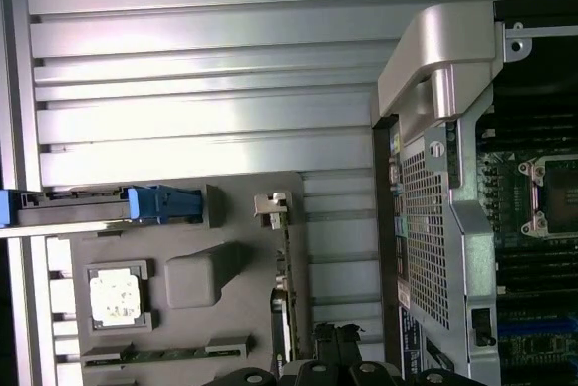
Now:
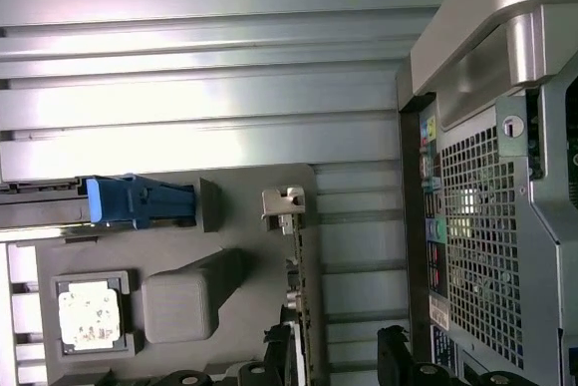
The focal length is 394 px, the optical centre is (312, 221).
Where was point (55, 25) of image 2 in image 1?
[86, 55]
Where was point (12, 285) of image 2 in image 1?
[49, 273]
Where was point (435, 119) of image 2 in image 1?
[399, 135]
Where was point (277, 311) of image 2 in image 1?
[269, 293]
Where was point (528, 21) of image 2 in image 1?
[444, 74]
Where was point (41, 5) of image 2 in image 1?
[73, 39]
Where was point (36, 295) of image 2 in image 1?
[69, 281]
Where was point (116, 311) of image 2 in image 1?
[136, 294]
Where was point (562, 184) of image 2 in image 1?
[472, 190]
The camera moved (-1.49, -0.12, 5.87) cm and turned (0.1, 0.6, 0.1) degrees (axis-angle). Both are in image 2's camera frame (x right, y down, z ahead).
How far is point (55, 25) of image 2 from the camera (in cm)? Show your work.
Same point in image 1: (86, 55)
Lens distortion: small
Without the rotation = (86, 55) rotated by (-0.1, -0.6, -0.1) degrees = (80, 55)
Disparity in y = 55 - 25 = 30 px
Pixels from centre = 55 - 221 = -166 px
Depth = (focal length · move down - pixels from centre · move ahead) / disparity = (394 · (-0.12) - (-166) · 5.87) / 30 = (-47.28 - (-974.42)) / 30 = 927.14 / 30 = 30.9 cm
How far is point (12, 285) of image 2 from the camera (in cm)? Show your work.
Same point in image 1: (49, 273)
Lens distortion: small
Without the rotation = (49, 273) rotated by (-0.1, -0.6, -0.1) degrees = (43, 275)
Disparity in x = 43 - 12 = 31 px
Pixels from centre = 43 - 312 = -269 px
Depth = (focal length · move right - pixels from centre · move ahead) / disparity = (394 · (-1.49) - (-269) · 5.87) / 31 = (-587.06 - (-1579.03)) / 31 = 991.97 / 31 = 32.0 cm
